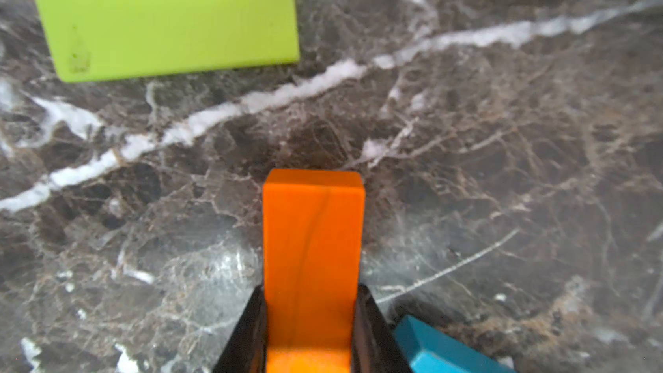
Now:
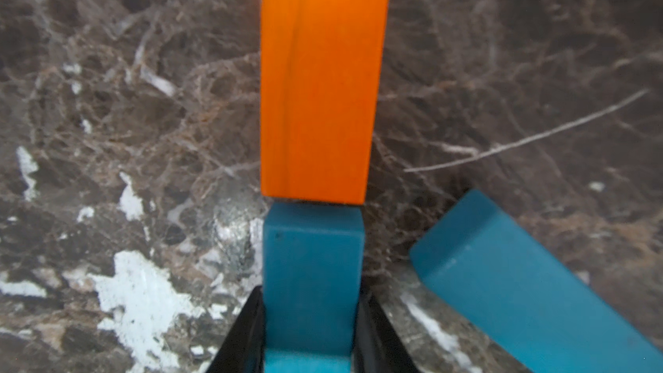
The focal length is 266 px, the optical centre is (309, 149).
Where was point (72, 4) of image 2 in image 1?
[60, 230]
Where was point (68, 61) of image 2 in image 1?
[60, 270]
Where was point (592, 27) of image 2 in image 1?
[468, 195]
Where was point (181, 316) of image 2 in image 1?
out of view
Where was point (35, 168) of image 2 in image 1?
[38, 352]
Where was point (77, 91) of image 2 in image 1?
[70, 290]
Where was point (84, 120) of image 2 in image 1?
[79, 310]
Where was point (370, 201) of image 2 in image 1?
hidden
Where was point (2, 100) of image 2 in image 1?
[5, 305]
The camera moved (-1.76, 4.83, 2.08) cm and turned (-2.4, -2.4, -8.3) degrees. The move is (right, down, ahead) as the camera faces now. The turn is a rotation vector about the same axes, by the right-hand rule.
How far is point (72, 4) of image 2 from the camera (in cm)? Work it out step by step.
Same point in image 1: (60, 230)
Lens distortion: small, but non-square pixels can throw off triangulation
Depth ≈ 7.6 cm
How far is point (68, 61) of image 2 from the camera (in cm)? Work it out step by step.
Same point in image 1: (60, 270)
Lens distortion: small, but non-square pixels can throw off triangulation
Depth ≈ 8.0 cm
